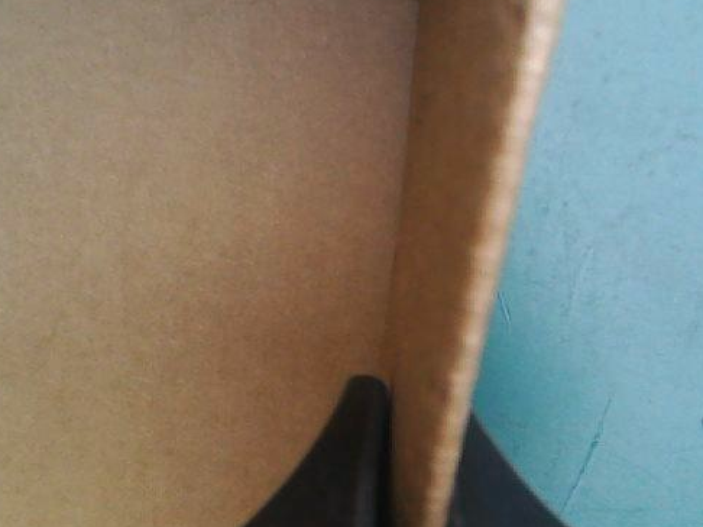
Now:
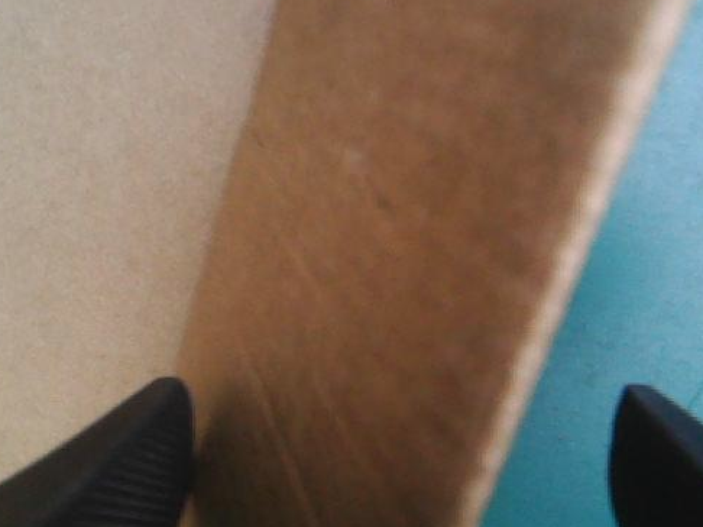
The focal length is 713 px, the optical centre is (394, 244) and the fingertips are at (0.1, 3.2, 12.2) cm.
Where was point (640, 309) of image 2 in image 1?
[541, 397]
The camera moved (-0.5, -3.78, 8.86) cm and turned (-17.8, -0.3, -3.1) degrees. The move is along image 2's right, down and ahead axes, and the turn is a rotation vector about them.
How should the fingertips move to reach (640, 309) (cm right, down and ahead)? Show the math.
Match in image 1: (541, 397)
Lens distortion: small
Corrected for the turn = (541, 397) rotated by (17.8, 0.3, 3.1) degrees = (540, 181)
Shift in y = 181 − 309 = -128 px
Pixels from centre = 181 − 244 = -63 px
Depth = (focal length × move down − pixels from centre × move ahead) / shift = (713 × (-3.78) − (-63) × 8.86) / (-128) = (-2695.14 − (-558.18)) / (-128) = -2136.96 / (-128) = 16.7 cm
Right of the camera = (x − centre x) × depth / focal length = (640 − 394) × 16.7 / 713 = 5.8 cm
Down from the camera = (y − centre y) × depth / focal length = (309 − 244) × 16.7 / 713 = 1.5 cm
From the fingertips = (right, down, depth) − fingertips = (5.8, 1.5, 16.7) − (0.1, 3.2, 12.2) = (5.7, -1.7, 4.5) cm
Is that point where the fingertips would close? no
